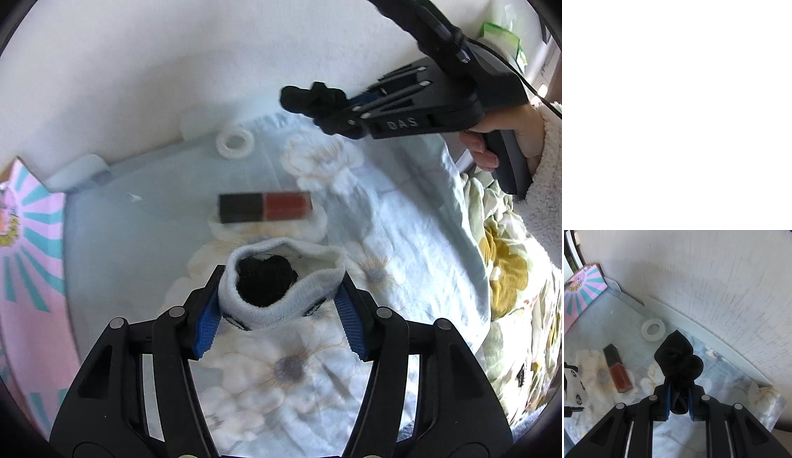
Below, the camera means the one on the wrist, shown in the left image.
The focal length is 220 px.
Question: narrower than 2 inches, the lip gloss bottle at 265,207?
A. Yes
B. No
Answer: A.

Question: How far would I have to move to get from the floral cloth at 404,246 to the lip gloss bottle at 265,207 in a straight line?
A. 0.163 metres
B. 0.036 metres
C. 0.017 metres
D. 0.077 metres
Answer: A.

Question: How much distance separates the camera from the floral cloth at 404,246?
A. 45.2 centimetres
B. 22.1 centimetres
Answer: B.

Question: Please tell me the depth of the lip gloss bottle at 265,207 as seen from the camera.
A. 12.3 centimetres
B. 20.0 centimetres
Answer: B.

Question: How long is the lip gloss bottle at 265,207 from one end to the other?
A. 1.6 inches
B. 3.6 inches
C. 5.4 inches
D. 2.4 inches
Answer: B.

